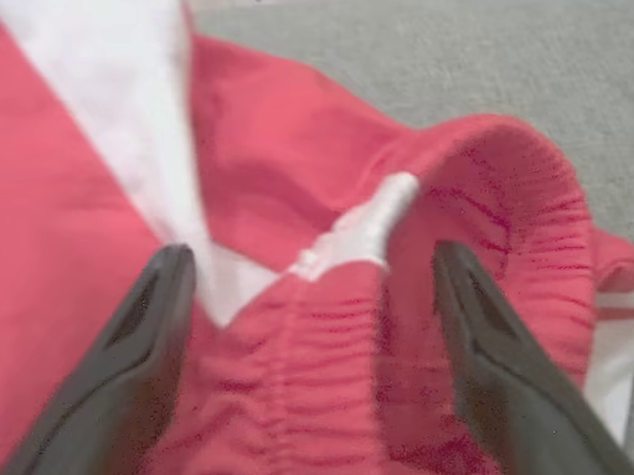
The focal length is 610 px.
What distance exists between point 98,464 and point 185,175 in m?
0.07

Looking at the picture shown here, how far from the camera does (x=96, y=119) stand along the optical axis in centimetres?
13.1

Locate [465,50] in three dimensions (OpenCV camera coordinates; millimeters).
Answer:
(53, -67, 215)

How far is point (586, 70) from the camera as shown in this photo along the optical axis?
0.663 feet

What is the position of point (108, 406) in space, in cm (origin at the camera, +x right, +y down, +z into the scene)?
(-2.5, 2.0, 7.3)

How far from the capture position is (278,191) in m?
0.13

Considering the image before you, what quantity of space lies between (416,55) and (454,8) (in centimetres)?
2.9

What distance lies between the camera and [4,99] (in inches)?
5.35

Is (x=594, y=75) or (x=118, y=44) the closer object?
(x=118, y=44)

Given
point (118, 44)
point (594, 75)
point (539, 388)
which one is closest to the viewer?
point (539, 388)

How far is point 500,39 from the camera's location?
21.6 centimetres

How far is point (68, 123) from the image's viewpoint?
0.13 metres

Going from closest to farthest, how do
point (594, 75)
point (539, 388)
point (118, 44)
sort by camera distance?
1. point (539, 388)
2. point (118, 44)
3. point (594, 75)

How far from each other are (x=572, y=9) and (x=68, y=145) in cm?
18.4

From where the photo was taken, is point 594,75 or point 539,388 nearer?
point 539,388

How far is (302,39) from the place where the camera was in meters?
0.22

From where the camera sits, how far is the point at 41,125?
0.432 feet

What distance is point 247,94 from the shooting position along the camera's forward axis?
0.475 feet

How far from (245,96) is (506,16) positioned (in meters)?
0.13

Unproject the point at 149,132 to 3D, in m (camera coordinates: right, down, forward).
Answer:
(-0.036, -0.023, 0.128)

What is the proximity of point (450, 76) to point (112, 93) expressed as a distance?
0.12 meters

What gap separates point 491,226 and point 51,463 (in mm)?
94
